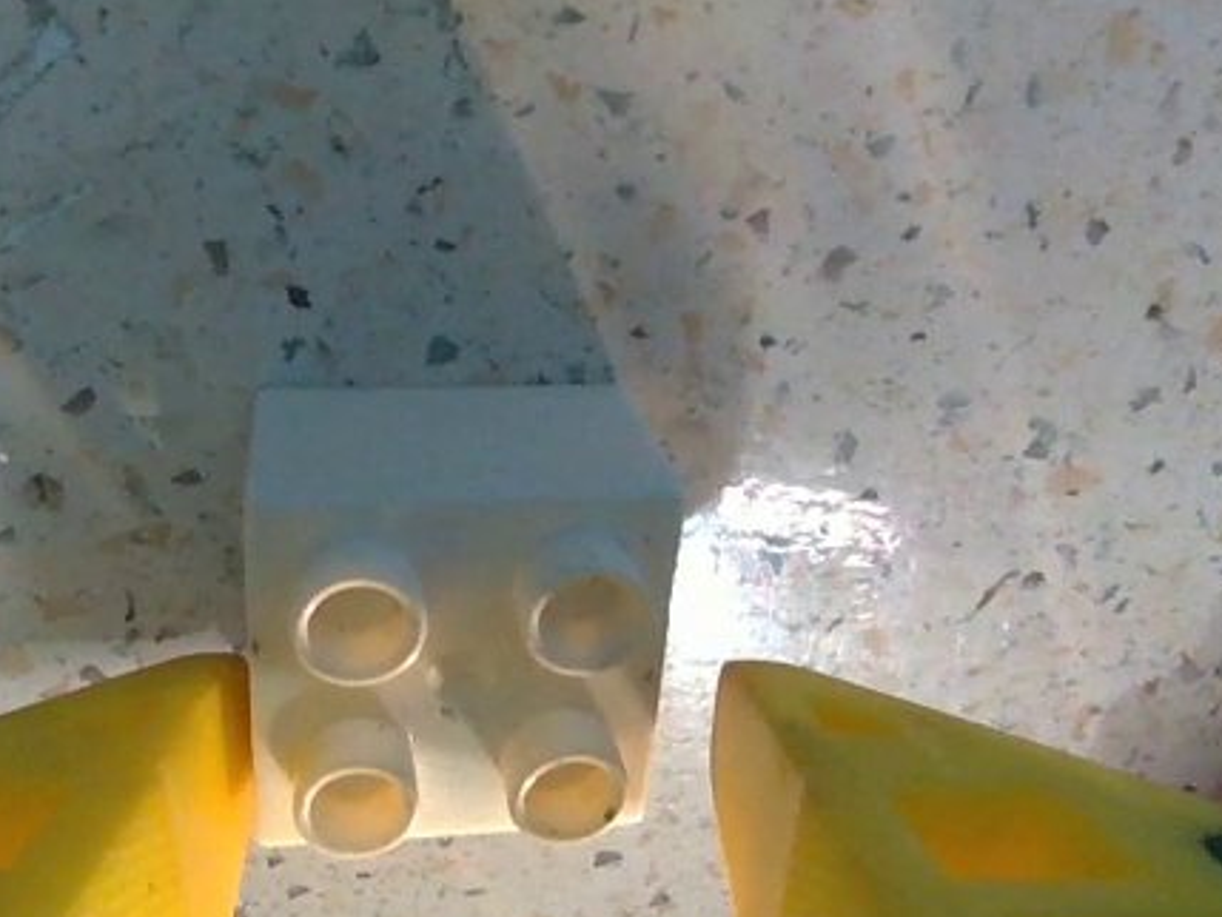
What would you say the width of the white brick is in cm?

approximately 3.0 centimetres

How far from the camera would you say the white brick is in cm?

approximately 8.0 centimetres

